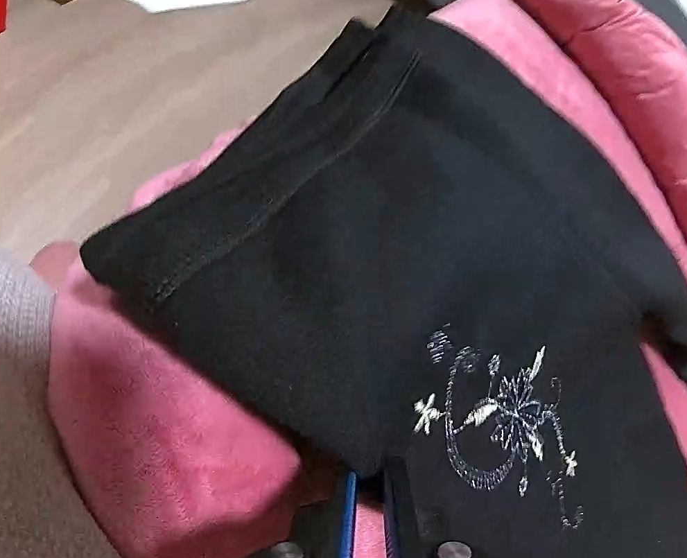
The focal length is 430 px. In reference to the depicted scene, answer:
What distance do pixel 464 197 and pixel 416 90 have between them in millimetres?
73

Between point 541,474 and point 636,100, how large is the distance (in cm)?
72.0

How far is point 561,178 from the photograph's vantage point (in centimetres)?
27.6

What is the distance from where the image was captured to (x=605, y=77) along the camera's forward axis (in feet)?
1.939

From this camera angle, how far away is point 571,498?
0.569ft

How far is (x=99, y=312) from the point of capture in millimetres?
110

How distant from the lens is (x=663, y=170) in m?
0.613

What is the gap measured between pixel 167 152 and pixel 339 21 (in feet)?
2.591

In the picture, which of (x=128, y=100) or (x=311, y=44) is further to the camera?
(x=311, y=44)

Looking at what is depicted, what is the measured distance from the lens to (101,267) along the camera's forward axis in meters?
0.109

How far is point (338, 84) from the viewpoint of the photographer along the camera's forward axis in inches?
7.94

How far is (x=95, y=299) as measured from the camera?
112mm

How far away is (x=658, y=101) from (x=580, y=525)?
72.6 cm

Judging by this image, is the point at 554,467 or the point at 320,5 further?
the point at 320,5

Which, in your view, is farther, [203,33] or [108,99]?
[203,33]

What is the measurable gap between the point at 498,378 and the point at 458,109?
6.19 inches

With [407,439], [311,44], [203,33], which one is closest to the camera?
[407,439]

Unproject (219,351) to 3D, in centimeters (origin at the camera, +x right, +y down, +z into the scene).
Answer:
(-3.4, 1.9, 11.1)

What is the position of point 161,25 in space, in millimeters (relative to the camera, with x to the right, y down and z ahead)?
(-429, -622, 817)

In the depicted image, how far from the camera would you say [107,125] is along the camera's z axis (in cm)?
66.5

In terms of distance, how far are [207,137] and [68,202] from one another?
29.2cm

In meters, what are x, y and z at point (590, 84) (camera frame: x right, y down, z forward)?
(0.420, -0.366, 0.607)

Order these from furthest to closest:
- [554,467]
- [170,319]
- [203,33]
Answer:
[203,33]
[554,467]
[170,319]
